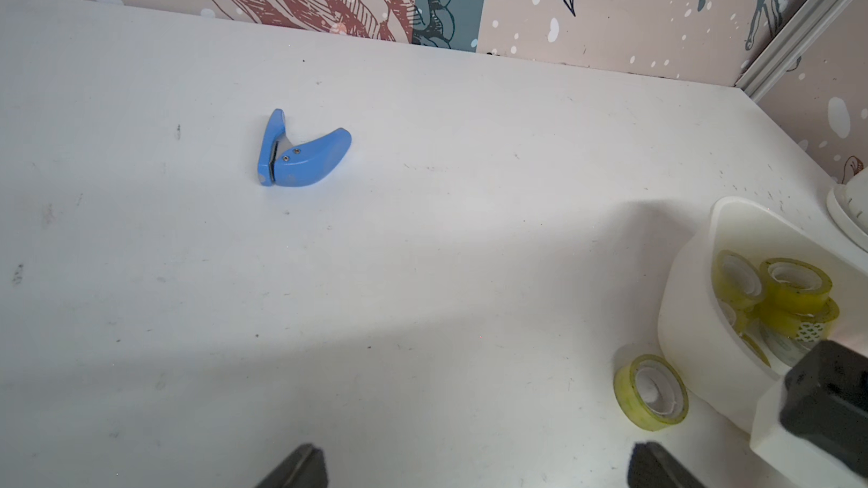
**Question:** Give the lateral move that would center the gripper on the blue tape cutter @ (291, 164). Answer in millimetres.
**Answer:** 124mm to the left

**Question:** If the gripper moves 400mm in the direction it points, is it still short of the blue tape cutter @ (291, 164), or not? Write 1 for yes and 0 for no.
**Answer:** 0

